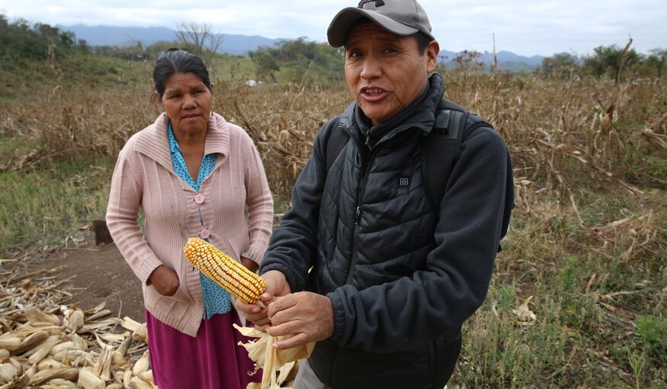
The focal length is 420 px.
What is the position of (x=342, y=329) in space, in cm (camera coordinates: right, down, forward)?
(2, 36, 111)

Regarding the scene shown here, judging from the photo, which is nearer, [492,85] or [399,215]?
[399,215]

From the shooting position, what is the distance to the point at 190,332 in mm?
2100

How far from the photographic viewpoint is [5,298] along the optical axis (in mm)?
3523

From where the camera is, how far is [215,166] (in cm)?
213

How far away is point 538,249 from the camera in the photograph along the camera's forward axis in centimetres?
388

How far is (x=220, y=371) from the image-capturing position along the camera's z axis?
2217mm

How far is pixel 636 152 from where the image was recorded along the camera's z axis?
590 cm

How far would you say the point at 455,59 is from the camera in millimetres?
6762

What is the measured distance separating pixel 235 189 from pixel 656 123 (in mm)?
6081

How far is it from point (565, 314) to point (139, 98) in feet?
27.8

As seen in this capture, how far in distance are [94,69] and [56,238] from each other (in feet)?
86.7

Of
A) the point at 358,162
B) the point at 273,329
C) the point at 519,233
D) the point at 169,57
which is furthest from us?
the point at 519,233

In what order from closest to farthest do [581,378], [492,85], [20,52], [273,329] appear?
[273,329], [581,378], [492,85], [20,52]

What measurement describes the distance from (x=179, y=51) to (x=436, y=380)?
1.86 meters

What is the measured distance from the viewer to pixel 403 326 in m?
1.08

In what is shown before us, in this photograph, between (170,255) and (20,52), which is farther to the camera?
(20,52)

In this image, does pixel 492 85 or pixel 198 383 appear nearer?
pixel 198 383

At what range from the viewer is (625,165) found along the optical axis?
580 cm

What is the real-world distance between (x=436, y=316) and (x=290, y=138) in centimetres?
454

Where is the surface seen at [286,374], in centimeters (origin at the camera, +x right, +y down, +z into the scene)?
(-26, 101, 235)

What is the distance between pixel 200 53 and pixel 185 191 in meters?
5.35

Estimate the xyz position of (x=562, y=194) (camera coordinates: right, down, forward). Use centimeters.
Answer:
(287, 0, 524)
